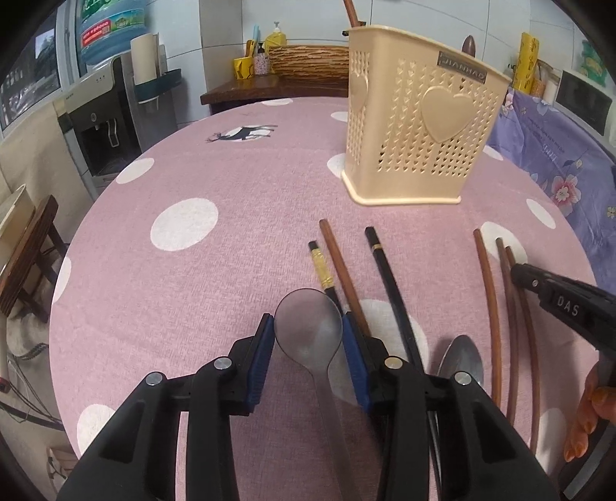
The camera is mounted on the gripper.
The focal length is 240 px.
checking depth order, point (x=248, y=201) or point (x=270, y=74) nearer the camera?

point (x=248, y=201)

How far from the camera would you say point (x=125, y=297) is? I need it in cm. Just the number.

14.3

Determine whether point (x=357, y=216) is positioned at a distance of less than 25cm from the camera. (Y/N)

Y

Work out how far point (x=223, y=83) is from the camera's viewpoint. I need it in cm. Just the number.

71.9

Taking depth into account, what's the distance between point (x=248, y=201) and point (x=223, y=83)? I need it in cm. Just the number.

88.2

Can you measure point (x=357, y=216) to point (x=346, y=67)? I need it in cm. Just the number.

67.1

